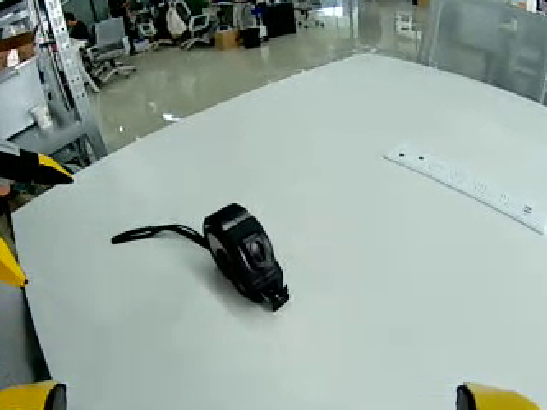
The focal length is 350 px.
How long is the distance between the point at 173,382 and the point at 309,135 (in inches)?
19.27

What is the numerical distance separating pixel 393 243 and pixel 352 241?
51 mm

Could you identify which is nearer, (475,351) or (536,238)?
(475,351)

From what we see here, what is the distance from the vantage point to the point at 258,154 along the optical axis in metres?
0.60

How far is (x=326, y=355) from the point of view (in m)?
0.30

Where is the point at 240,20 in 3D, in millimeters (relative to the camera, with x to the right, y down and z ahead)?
(-425, -2639, 4468)

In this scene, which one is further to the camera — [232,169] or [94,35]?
[94,35]

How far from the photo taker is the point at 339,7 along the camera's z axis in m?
5.45

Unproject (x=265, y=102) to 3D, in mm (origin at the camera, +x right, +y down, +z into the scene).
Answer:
(-17, -240, 792)

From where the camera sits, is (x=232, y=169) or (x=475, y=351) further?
(x=232, y=169)

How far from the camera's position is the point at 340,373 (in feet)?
0.93

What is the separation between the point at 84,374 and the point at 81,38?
5220 millimetres

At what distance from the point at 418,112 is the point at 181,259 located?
573 mm

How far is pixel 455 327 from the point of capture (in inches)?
11.91

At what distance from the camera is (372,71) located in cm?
93.6

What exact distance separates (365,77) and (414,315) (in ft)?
2.43

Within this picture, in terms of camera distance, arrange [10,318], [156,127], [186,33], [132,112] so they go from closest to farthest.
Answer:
1. [10,318]
2. [156,127]
3. [132,112]
4. [186,33]

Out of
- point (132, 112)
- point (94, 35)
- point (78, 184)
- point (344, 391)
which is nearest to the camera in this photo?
point (344, 391)

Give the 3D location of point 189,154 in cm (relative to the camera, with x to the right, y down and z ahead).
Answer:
(-15.3, -9.4, 62.8)

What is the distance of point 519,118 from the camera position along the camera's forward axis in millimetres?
663

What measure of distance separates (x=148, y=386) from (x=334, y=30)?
5444mm

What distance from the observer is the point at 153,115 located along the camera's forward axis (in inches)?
116.71

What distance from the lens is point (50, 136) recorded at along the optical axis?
1.00 m
